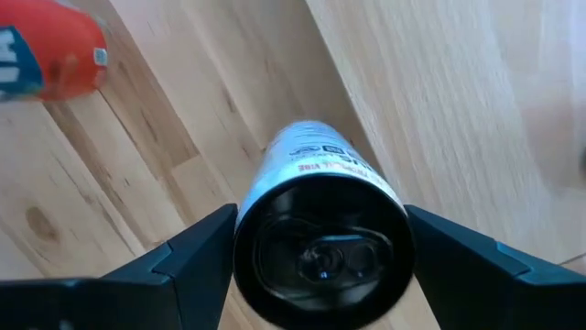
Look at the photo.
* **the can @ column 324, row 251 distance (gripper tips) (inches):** 1
